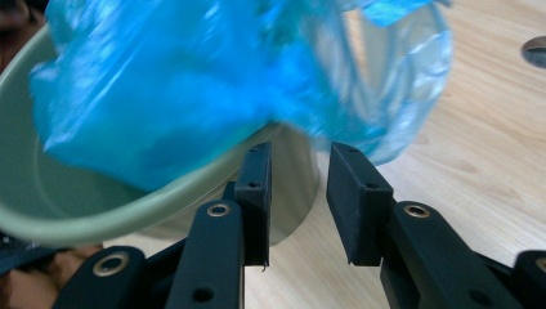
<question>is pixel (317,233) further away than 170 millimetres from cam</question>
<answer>yes</answer>
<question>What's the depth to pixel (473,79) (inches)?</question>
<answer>12.2 inches</answer>
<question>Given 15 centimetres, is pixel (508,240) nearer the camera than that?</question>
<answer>no</answer>
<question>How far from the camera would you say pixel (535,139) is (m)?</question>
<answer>0.262 metres</answer>
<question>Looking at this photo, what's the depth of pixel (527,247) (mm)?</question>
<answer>226 millimetres</answer>
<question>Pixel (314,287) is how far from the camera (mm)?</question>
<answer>255 millimetres</answer>
